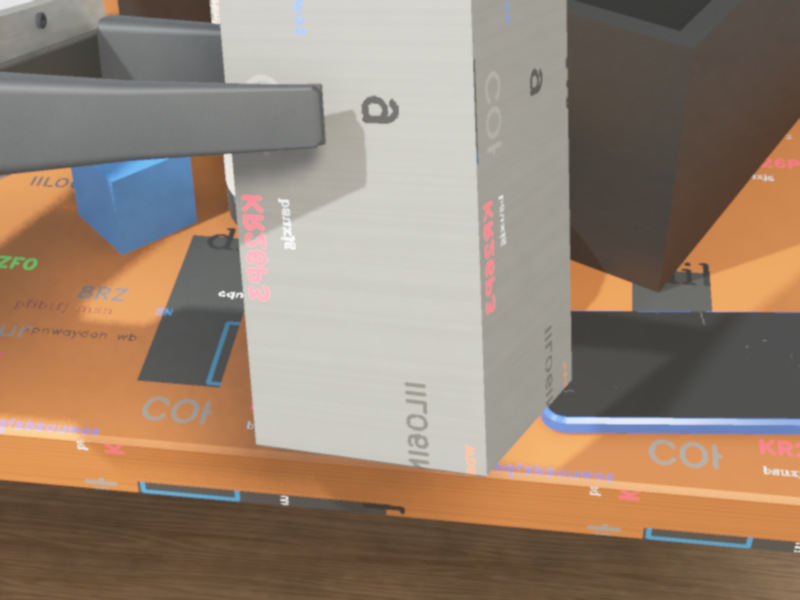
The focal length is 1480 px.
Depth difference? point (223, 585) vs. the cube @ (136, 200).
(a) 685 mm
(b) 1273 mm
a

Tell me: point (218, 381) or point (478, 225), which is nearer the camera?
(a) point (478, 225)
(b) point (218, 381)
a

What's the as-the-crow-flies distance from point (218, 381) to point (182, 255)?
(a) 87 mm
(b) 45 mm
a

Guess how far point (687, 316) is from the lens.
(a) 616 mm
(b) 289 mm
a

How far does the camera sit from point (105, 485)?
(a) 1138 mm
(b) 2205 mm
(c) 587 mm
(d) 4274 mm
c

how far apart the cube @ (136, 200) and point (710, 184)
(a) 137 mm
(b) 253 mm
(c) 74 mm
b

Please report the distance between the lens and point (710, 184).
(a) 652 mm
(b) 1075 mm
a

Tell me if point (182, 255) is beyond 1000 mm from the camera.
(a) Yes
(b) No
b

